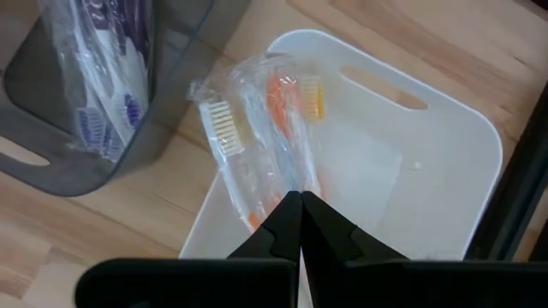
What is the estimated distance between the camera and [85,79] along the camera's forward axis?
6.41 inches

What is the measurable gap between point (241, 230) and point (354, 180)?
9.8 cm

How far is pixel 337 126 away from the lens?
0.731 feet

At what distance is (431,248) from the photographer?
227mm

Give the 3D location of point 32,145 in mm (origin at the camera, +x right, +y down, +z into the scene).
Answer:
(-175, -7, 199)

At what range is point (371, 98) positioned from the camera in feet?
0.743

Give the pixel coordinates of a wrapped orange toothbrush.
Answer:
[278,120]

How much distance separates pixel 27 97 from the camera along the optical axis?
19.9cm

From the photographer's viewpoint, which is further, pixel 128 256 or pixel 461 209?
pixel 461 209

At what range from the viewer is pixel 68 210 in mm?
202

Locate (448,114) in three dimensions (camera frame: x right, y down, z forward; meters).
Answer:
(0.147, -0.034, 0.232)

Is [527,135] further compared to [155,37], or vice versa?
[527,135]

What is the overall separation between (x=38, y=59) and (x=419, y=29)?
0.974 ft

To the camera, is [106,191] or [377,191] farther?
[377,191]

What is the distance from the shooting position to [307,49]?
22.1 centimetres

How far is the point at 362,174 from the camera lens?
0.225m

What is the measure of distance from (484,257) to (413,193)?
73 mm

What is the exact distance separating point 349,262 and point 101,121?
0.598ft
